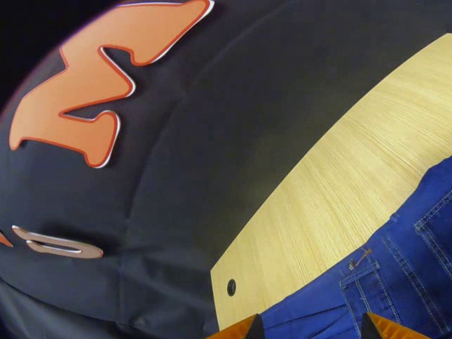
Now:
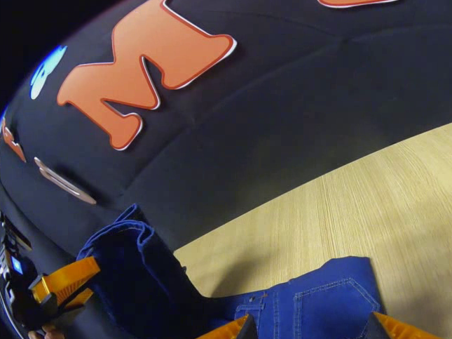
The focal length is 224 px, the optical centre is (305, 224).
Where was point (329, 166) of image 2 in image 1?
[348, 104]
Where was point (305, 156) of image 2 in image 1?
[322, 99]
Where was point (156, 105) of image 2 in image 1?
[131, 90]
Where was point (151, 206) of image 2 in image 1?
[163, 226]
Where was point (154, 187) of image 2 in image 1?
[160, 198]
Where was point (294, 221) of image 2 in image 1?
[346, 168]
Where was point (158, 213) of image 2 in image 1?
[174, 231]
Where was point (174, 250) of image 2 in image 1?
[210, 268]
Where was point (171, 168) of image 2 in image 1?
[173, 164]
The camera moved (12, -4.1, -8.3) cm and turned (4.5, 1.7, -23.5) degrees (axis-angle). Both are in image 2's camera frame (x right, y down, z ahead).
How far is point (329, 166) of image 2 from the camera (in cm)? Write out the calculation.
Same point in image 1: (348, 104)
Lens distortion: too large to triangulate
Depth ≈ 50.3 cm
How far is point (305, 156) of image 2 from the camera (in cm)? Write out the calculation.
Same point in image 1: (322, 99)
Lens distortion: too large to triangulate
Depth ≈ 47.0 cm
